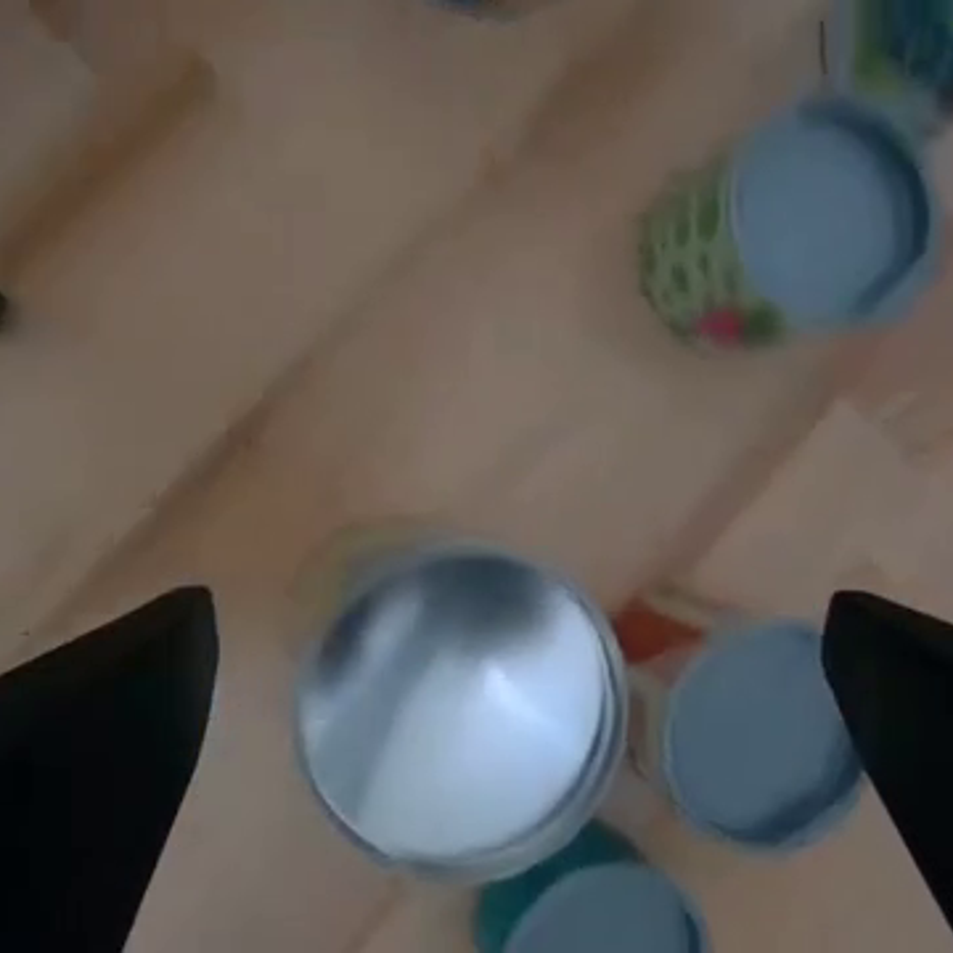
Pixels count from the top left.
gripper-frame up/down to the silvery-topped can at (919, 54) (centimeters) ... 9 up
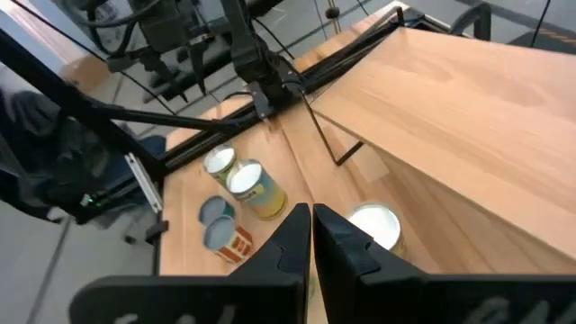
gripper-frame up/down to the tuna can at (373, 217) (centimeters) ... 12 down
